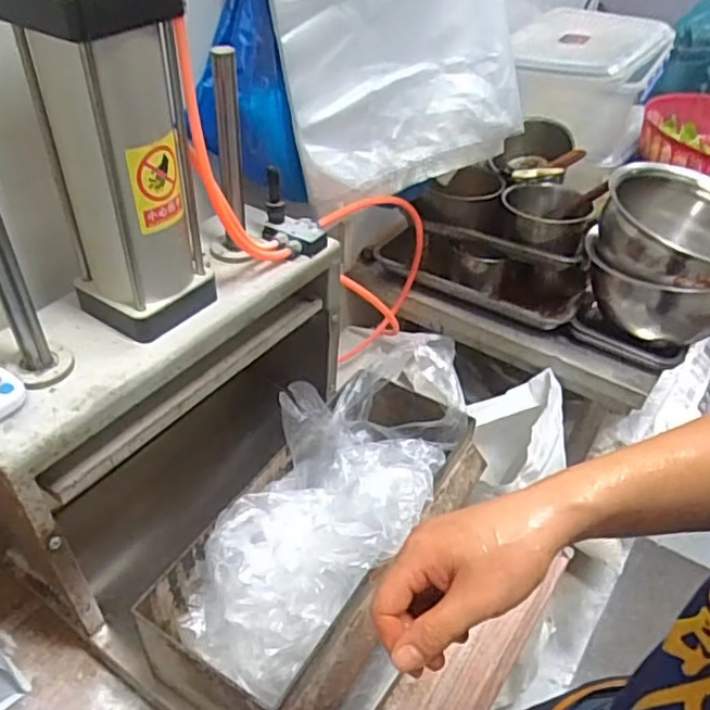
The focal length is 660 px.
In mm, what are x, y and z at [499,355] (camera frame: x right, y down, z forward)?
(270, 3, 1243)

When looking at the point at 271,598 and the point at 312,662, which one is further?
the point at 271,598

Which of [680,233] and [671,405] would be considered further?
[671,405]

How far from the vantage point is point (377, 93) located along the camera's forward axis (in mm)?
931

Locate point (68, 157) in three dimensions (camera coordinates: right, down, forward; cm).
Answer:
(-26.9, -18.4, 62.0)

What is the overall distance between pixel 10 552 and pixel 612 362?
0.96 m

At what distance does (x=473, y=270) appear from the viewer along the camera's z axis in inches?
48.54

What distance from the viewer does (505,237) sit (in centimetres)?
115.3

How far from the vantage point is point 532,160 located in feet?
4.33

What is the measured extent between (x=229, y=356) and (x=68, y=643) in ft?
1.31

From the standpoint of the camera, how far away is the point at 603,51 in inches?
55.29

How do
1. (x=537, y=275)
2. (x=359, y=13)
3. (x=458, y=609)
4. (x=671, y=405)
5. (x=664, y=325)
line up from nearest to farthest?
(x=458, y=609), (x=359, y=13), (x=664, y=325), (x=537, y=275), (x=671, y=405)

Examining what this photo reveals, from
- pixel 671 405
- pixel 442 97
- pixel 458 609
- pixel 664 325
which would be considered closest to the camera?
pixel 458 609

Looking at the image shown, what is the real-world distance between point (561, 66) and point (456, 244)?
0.46 meters

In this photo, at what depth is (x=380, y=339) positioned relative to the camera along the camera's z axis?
1.35 m

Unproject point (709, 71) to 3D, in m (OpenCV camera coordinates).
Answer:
(1.072, -0.855, 2.098)

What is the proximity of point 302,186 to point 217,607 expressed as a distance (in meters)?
0.58

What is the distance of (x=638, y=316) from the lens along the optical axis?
1.10 meters

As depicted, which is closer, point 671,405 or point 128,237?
point 128,237

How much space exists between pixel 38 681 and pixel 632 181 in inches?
44.54

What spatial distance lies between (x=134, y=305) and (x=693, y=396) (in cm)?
169.0

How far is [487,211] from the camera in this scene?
4.008 ft

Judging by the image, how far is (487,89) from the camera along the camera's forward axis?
38.96 inches
